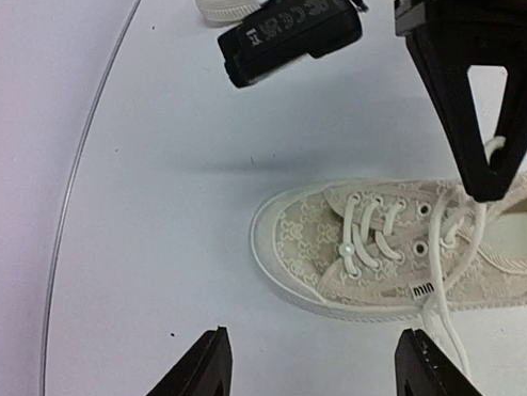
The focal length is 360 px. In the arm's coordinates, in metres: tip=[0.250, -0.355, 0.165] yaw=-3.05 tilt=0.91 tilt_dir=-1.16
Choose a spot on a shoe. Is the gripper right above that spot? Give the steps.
Shoe: at (345, 248)
Going straight down, the gripper lands at: (401, 321)
Error right in the image ≈ -0.027 m
Error up in the image ≈ 0.047 m
Image right, in the arm's axes = (cos(yaw), sin(yaw)) = (cos(-3.05), sin(-3.05)) = (-0.996, -0.091)
Image up, in the arm's axes = (-sin(yaw), cos(yaw)) = (0.091, -0.996)
Move = error right × image right + error up × image up = -0.027 × (-0.996, -0.091) + 0.047 × (0.091, -0.996) = (0.031, -0.044) m
New position = tip + move = (0.250, -0.355) + (0.031, -0.044) = (0.281, -0.399) m
Distance to move = √(0.031² + (-0.044)²) = 0.054 m
Lined up (within 0.02 m)? 0.054 ≥ 0.02, so no
